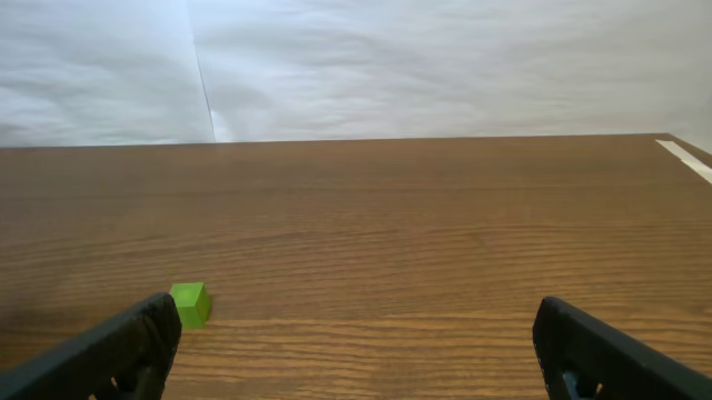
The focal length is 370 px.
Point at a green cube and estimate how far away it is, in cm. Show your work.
Location: (189, 293)
Opposite edges: (185, 283), (201, 327)
Size in the image = √((201 - 185)² + (327 - 283)²) = 47 px
Physical size ≈ 3.9 cm
Distance = focal length × physical size / size in the image = 370 × 3.9 / 47 = 30.7 cm
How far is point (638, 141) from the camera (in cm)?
61.4
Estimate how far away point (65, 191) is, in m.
0.505
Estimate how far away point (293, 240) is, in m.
0.404
